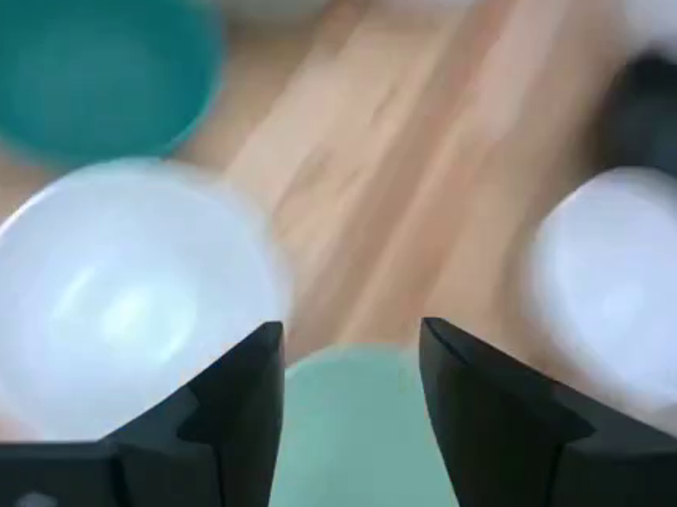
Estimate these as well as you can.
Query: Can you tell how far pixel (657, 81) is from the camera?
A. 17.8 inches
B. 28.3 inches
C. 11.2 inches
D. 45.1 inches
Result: A
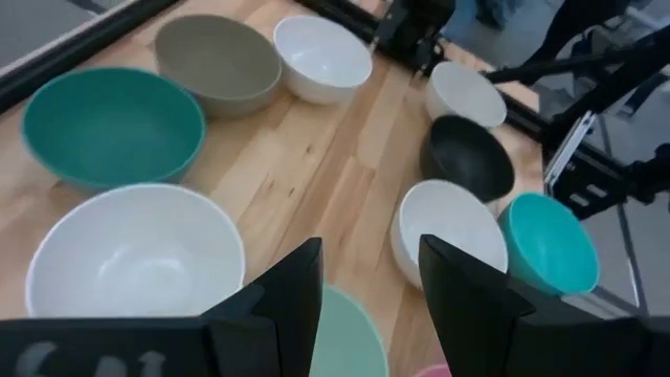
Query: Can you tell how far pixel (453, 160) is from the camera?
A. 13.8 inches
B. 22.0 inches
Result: B
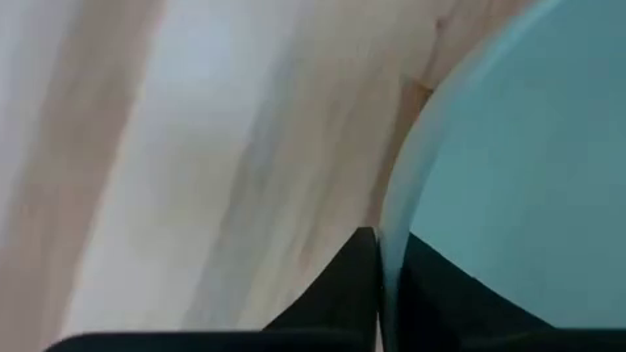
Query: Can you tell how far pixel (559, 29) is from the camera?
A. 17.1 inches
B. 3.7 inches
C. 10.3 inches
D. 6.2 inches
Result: B
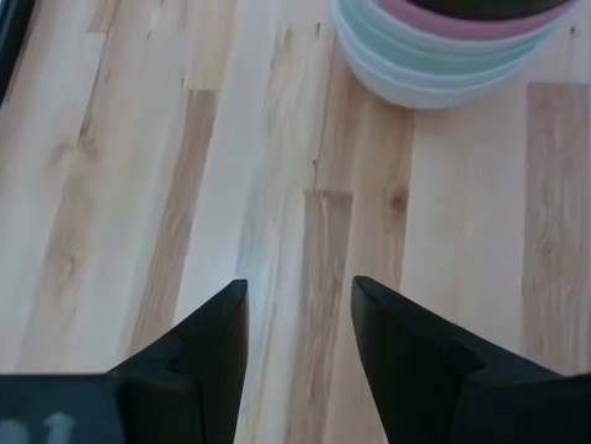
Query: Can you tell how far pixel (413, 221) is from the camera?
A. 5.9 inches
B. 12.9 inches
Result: B
